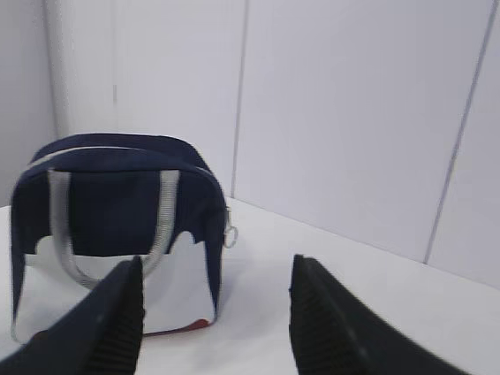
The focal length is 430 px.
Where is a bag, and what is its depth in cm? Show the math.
Pixel: (100, 199)
Opposite edges: (11, 237), (223, 235)
Apparent size = sqrt((223 - 11)^2 + (237 - 235)^2) = 212 px
Physical size: about 23.7 cm
Depth = focal length * physical size / apparent size = 430 * 23.7 / 212 = 48.1 cm
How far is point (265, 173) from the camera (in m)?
0.878
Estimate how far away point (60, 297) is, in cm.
47.0
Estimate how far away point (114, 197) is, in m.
0.446
